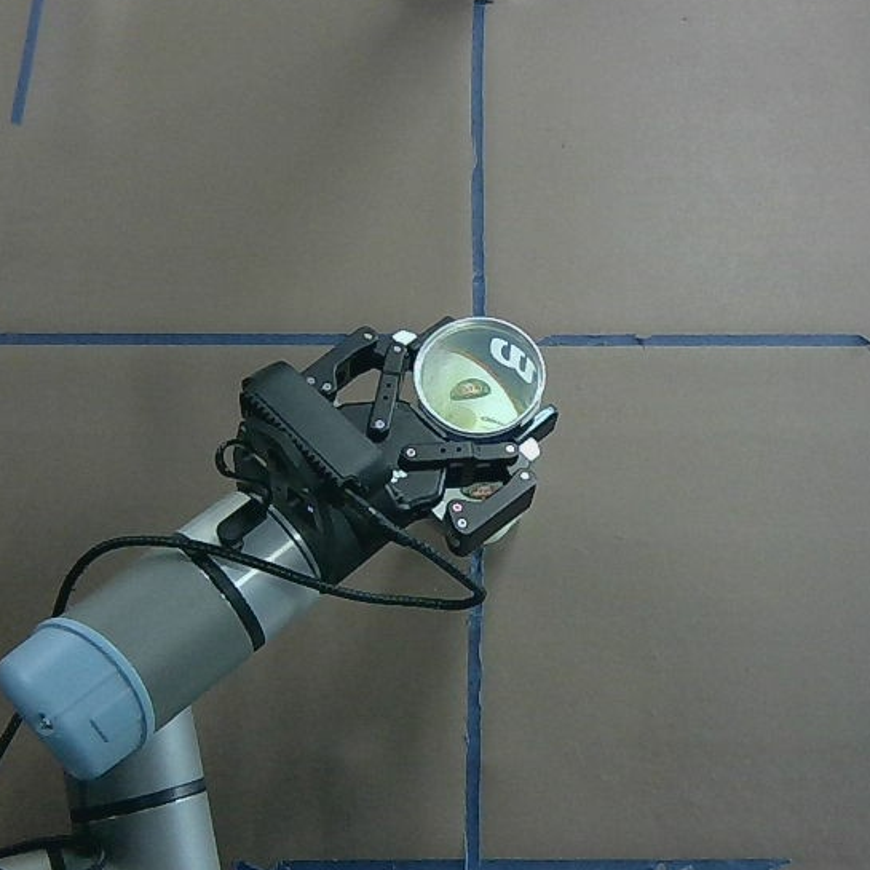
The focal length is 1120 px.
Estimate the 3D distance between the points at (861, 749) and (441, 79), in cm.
65.4
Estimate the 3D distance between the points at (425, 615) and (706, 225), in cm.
40.5
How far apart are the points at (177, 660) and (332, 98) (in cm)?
60.7
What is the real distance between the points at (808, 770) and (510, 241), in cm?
47.7
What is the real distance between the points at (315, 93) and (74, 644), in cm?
61.6
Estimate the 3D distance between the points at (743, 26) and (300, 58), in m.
0.401
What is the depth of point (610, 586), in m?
0.824
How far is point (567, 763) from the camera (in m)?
0.784
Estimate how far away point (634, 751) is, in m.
0.785
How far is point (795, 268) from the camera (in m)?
0.921
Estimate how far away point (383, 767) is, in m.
0.781
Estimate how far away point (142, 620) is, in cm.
53.9
